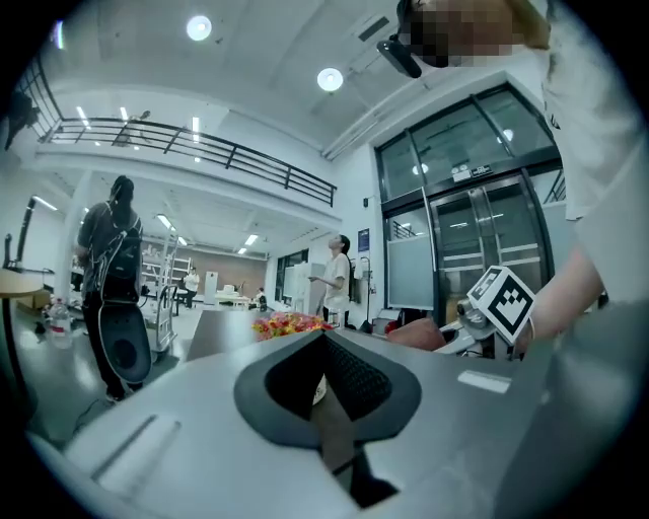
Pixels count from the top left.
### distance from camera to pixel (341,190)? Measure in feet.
13.3 feet

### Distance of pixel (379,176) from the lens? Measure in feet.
11.3 feet

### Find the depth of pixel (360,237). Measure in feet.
10.7 feet

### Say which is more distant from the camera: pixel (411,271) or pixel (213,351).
Pixel (411,271)

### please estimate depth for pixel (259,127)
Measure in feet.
9.9 feet

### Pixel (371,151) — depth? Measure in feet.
11.4 feet

